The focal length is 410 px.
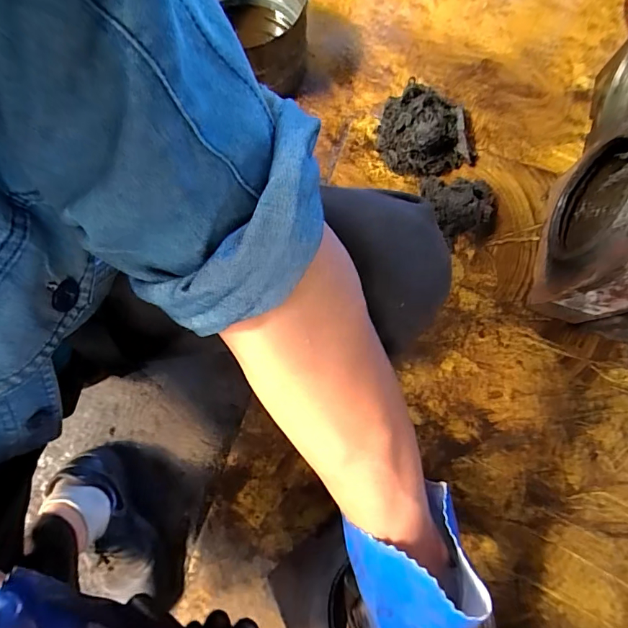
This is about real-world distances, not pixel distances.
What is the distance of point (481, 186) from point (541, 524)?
0.618m

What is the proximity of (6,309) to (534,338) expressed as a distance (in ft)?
2.663

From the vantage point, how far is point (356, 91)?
0.892 meters

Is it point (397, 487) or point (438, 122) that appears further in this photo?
point (438, 122)

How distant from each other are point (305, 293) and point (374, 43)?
95.1 cm

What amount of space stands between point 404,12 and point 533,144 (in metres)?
0.424

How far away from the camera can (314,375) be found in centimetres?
22.6

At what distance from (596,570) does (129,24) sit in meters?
0.922

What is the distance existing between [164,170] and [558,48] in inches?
45.67

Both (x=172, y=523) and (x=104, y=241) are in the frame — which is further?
(x=172, y=523)

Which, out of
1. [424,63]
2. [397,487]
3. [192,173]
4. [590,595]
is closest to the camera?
[192,173]

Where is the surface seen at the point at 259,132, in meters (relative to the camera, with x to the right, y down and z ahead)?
(-0.024, -0.079, 0.180)

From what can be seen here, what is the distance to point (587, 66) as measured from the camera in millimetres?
925

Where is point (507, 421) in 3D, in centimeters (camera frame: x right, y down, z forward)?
(34.6, 19.3, 73.9)

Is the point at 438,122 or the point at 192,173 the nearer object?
the point at 192,173

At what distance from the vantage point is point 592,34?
0.960m

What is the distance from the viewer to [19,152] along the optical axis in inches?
5.95

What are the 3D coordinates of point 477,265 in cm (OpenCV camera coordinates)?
(31.8, -9.5, 80.6)

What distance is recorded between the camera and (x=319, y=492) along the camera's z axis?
69.7 centimetres

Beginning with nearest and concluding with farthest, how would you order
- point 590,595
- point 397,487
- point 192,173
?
point 192,173 → point 397,487 → point 590,595

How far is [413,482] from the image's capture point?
27.1cm

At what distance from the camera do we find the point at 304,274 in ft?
0.652

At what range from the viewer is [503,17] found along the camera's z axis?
972mm
